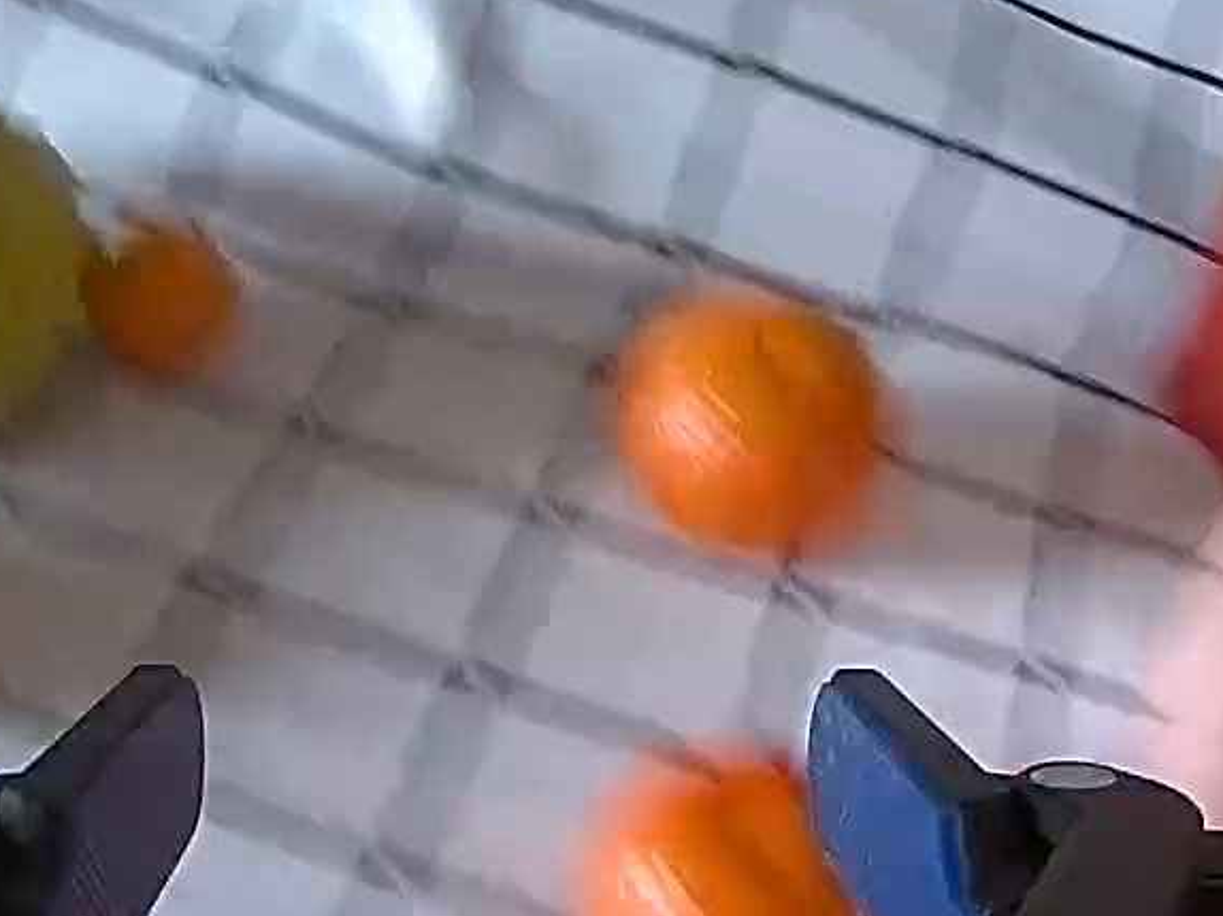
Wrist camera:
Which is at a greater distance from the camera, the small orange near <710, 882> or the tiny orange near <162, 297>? The tiny orange.
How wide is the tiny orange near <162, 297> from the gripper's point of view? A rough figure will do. Roughly 3 centimetres.
